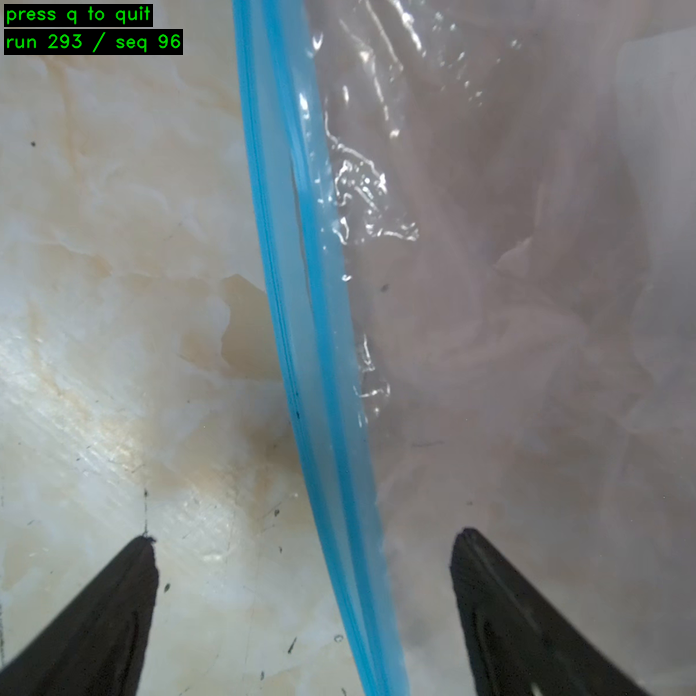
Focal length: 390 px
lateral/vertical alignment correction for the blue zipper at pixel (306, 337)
0.2 cm to the right and 2.8 cm up, roughly.
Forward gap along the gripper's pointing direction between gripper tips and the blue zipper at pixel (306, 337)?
Approximately 5.2 cm.
